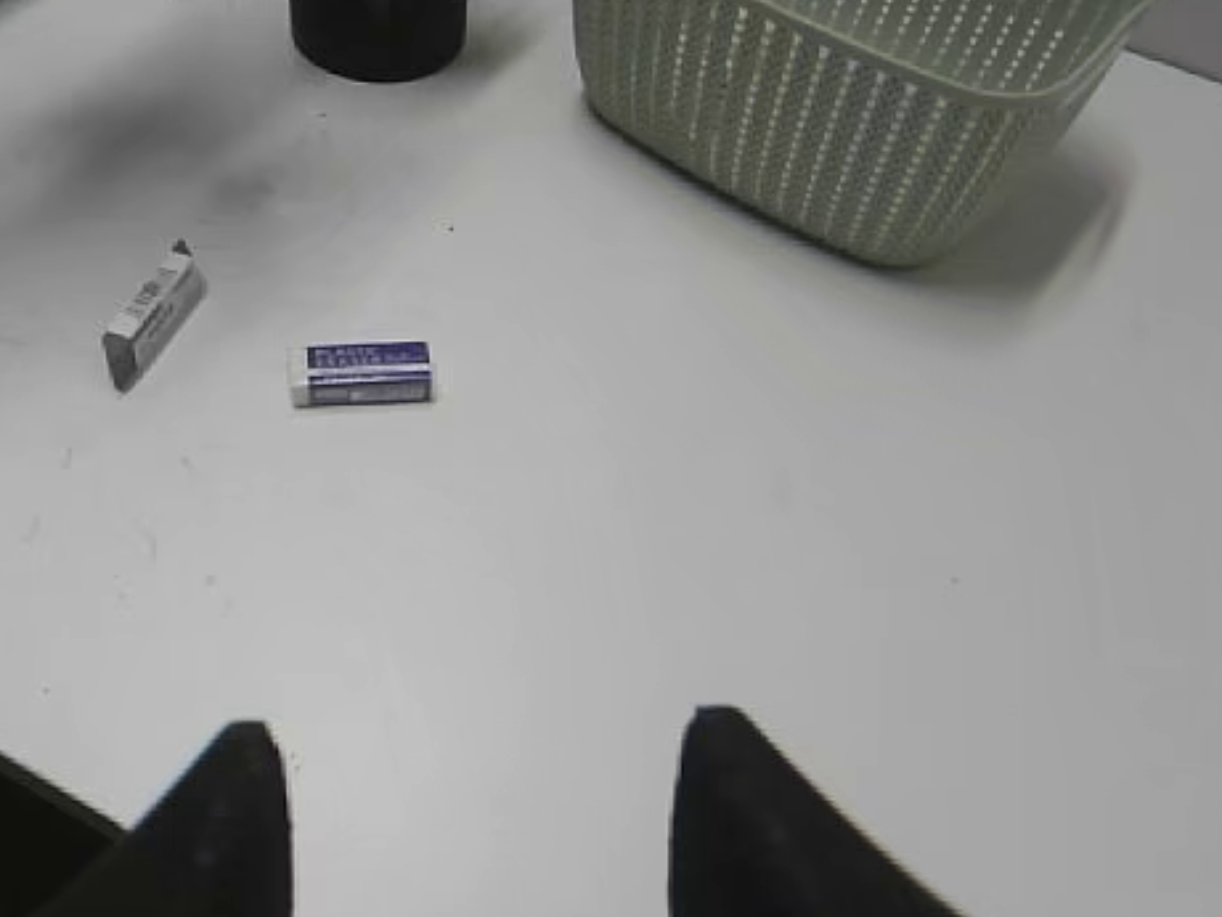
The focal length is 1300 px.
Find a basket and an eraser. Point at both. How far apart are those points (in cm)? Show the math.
Basket: at (862, 99), depth: about 44.6 cm
Eraser: at (168, 298), depth: about 44.7 cm
Offset across the image: about 24.7 cm
Depth offset = 44.7 - 44.6 = 0.1 cm
Straight-line distance = sqrt(offset across the image^2 + depth offset^2) = sqrt(24.7^2 + 0.1^2) = 24.7 cm
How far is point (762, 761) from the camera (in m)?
0.11
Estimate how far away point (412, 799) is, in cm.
35.6
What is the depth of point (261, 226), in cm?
49.3
